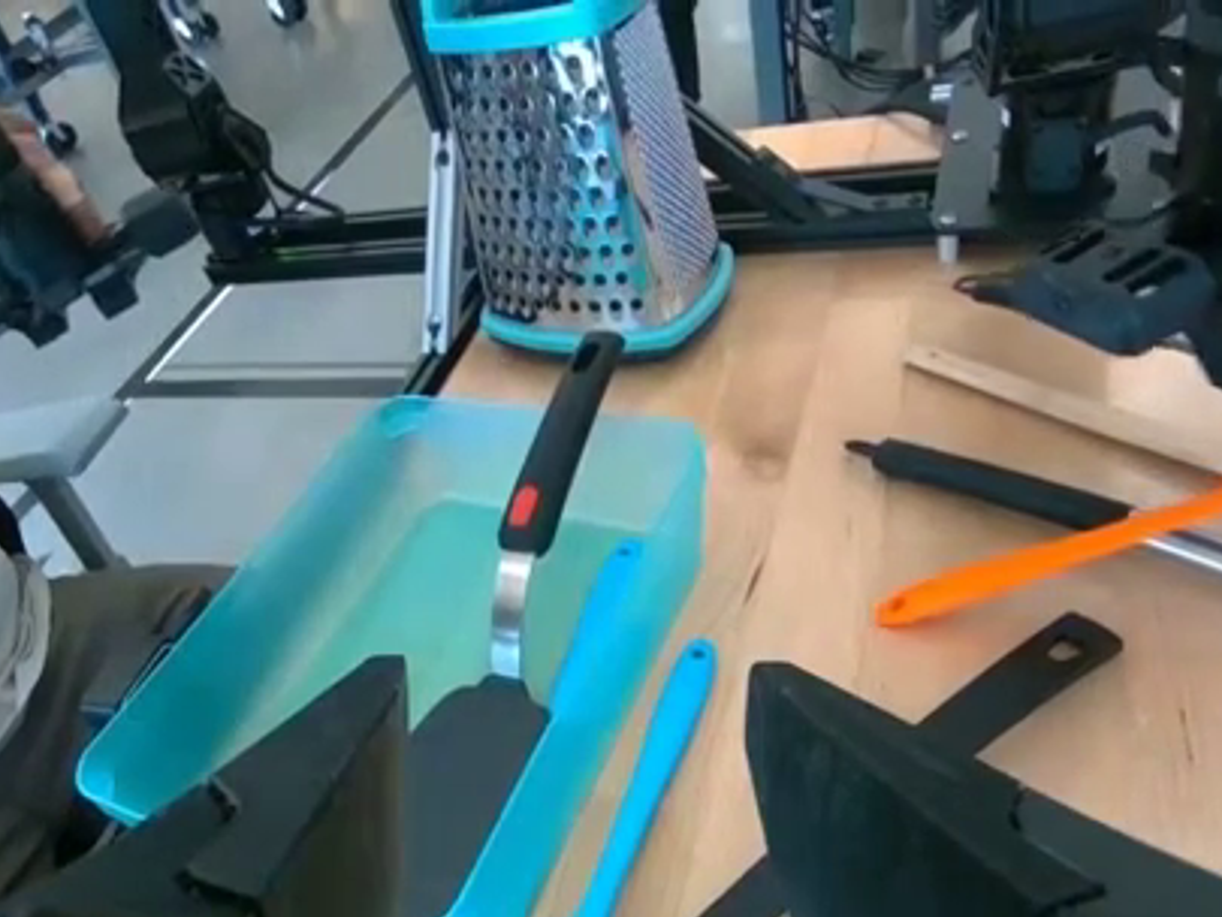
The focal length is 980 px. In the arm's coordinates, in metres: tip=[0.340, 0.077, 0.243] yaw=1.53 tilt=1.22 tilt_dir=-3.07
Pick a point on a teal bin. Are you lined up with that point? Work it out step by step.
Teal bin: at (363, 586)
Going straight down, the gripper lands: below the picture
Offset right in the picture ≈ -0.161 m
Offset up in the picture ≈ 0.305 m
Picture right, in the arm's axes = (cos(yaw), sin(yaw)) = (cos(1.53), sin(1.53)) = (0.041, 0.999)
Picture up, in the arm's axes = (-sin(yaw), cos(yaw)) = (-0.999, 0.041)
Move = offset right · picture right + offset up · picture up = -0.161 · (0.041, 0.999) + 0.305 · (-0.999, 0.041) = (-0.311, -0.148) m
New position = tip + move = (0.340, 0.077) + (-0.311, -0.148) = (0.029, -0.071) m
Distance to move = √((-0.311)² + (-0.148)²) = 0.344 m
Lined up (within 0.02 m)? 0.344 ≥ 0.02, so no
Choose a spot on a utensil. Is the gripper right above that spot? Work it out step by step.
Utensil: at (472, 743)
Going straight down, the gripper lands: below the picture
Offset right in the picture ≈ -0.094 m
Offset up in the picture ≈ 0.183 m
Picture right, in the arm's axes = (cos(yaw), sin(yaw)) = (cos(1.53), sin(1.53)) = (0.041, 0.999)
Picture up, in the arm's axes = (-sin(yaw), cos(yaw)) = (-0.999, 0.041)
Move = offset right · picture right + offset up · picture up = -0.094 · (0.041, 0.999) + 0.183 · (-0.999, 0.041) = (-0.187, -0.086) m
New position = tip + move = (0.340, 0.077) + (-0.187, -0.086) = (0.153, -0.009) m
Distance to move = √((-0.187)² + (-0.086)²) = 0.206 m
Lined up (within 0.02 m)? 0.206 ≥ 0.02, so no
